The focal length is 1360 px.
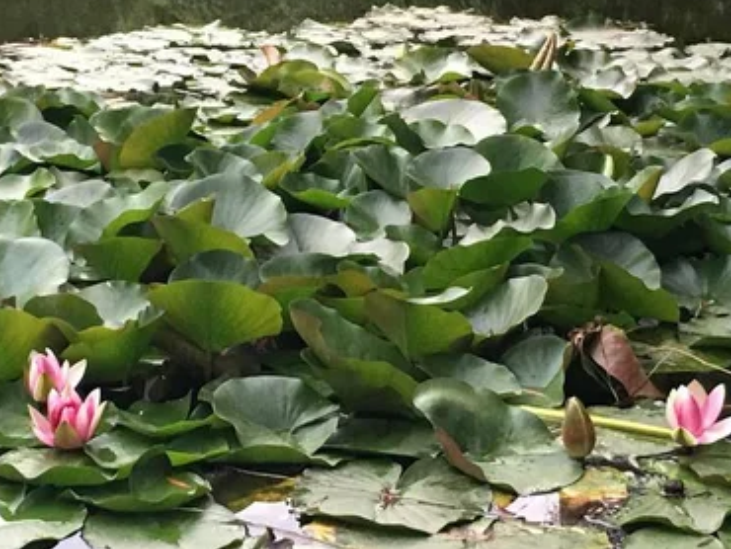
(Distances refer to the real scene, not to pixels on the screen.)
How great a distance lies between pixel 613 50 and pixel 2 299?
8.48 feet

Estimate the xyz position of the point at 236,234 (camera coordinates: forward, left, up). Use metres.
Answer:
(2.11, 0.20, 0.06)

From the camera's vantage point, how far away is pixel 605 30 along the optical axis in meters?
4.30

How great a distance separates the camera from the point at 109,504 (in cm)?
155

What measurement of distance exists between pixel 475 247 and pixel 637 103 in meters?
1.30

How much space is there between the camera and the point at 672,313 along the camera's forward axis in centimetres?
211

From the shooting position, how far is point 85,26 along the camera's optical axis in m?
4.88

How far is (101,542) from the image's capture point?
152 cm

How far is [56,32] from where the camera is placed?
4.76 meters

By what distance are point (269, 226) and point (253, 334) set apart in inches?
12.8

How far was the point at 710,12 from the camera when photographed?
5755 millimetres

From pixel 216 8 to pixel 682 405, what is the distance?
150 inches

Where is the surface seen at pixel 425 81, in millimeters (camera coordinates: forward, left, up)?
(3416, -151, 484)

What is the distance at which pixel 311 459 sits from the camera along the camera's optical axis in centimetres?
168

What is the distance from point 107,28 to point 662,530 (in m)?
3.70

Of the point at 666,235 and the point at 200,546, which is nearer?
the point at 200,546

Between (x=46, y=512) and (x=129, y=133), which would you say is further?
(x=129, y=133)

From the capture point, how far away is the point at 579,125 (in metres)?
2.80

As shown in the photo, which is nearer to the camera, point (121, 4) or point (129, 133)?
point (129, 133)

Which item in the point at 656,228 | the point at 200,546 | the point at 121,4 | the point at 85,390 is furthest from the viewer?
the point at 121,4

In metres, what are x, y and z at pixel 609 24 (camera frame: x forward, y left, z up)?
(4.64, -0.83, 0.85)

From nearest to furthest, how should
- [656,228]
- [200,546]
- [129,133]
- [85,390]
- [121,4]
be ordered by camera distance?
[200,546] → [85,390] → [656,228] → [129,133] → [121,4]

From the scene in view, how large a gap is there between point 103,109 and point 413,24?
1.83 meters
